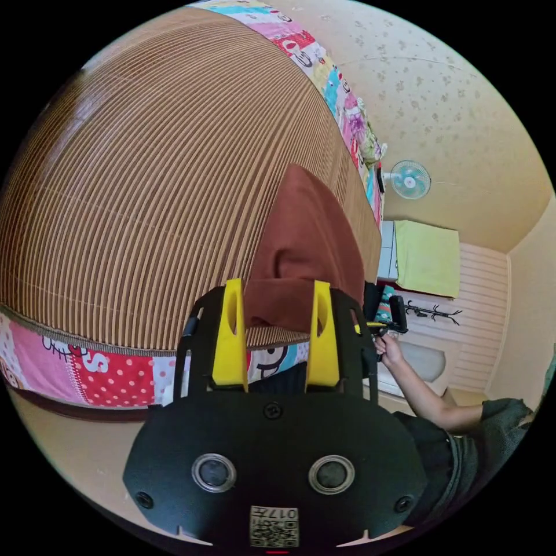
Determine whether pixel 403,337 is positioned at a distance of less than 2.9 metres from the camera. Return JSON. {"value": true}
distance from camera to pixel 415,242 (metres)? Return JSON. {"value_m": 1.57}
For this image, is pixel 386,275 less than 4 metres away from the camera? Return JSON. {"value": true}
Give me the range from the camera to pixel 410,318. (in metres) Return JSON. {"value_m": 1.69}
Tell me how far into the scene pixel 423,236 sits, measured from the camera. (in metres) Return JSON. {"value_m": 1.52}
